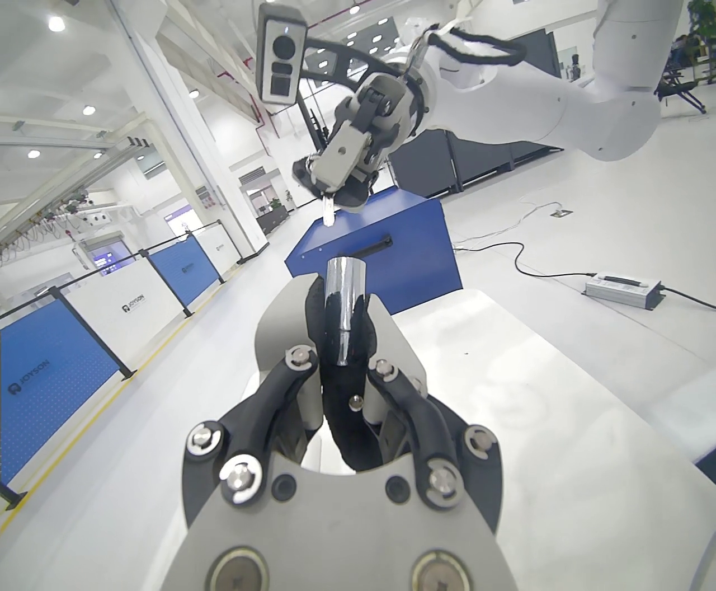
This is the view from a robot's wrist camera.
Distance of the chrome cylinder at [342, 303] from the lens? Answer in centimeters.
Around 12.2 cm.
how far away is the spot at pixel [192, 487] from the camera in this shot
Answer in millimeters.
I'd say 61 mm.
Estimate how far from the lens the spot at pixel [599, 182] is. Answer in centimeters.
Estimated at 231.9 cm.
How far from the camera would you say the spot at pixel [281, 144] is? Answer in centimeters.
Approximately 706.3 cm.
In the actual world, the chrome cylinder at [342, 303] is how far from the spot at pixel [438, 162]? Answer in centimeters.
That's roughly 429.3 cm.
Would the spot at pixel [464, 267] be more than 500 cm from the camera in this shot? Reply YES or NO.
NO
